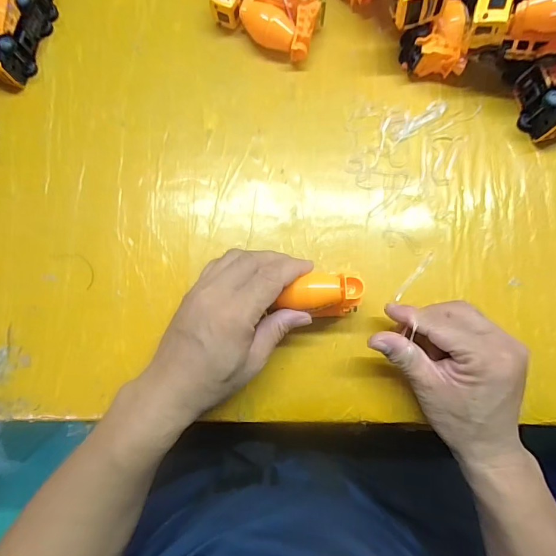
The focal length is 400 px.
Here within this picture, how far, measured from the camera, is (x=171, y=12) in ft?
1.362

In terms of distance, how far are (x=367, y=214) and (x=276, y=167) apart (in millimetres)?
97

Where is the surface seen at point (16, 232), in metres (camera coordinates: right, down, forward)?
(-0.253, -0.044, 0.373)

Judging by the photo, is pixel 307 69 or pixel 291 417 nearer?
pixel 291 417

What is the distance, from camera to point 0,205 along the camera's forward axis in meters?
0.378

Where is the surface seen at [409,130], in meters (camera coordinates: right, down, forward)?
(0.120, -0.135, 0.382)

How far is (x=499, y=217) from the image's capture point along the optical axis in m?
0.373

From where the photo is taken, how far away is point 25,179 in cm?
38.5

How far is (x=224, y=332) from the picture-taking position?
27.3 cm

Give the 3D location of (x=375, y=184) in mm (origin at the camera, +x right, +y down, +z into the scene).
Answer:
(89, -86, 380)

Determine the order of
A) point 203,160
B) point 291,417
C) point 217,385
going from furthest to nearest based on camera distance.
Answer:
1. point 203,160
2. point 291,417
3. point 217,385

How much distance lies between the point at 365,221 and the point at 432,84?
0.148 m

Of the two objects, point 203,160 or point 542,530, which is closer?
point 542,530

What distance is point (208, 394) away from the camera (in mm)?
284

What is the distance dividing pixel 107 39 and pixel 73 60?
0.040m

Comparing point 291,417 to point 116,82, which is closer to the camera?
point 291,417

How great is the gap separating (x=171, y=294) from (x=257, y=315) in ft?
0.387

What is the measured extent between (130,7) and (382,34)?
0.256 m

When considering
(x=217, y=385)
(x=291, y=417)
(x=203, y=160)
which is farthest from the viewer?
(x=203, y=160)

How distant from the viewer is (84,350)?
0.356 m

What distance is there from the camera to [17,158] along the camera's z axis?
0.389m

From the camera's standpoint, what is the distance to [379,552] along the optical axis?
0.964 ft
